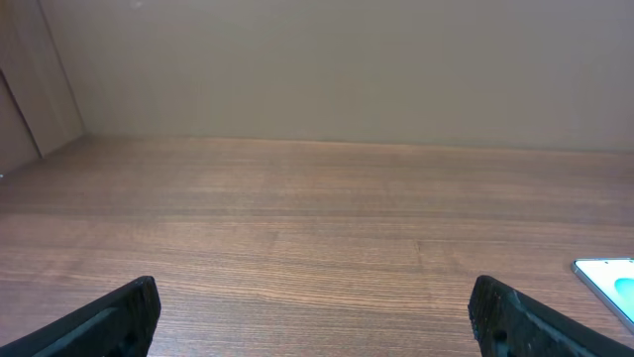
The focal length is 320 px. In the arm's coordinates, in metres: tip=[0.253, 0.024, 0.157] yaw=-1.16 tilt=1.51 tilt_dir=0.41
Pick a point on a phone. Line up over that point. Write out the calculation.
Phone: pixel (606, 274)
Going straight down, the gripper lands: below the image
Gap right in the image ~ 0.296 m
Gap up in the image ~ 0.168 m
Image right, in the arm's axes = (cos(yaw), sin(yaw)) = (cos(-1.16), sin(-1.16)) = (0.399, -0.917)
Image up, in the arm's axes = (-sin(yaw), cos(yaw)) = (0.917, 0.399)
Move = gap right * image right + gap up * image up = 0.296 * (0.399, -0.917) + 0.168 * (0.917, 0.399) = (0.272, -0.204) m
Goal = tip + move = (0.253, 0.024) + (0.272, -0.204) = (0.525, -0.180) m
Distance to move = sqrt(0.272**2 + (-0.204)**2) = 0.340 m
Lined up to begin with (within 0.02 m)? 0.340 >= 0.02, so no
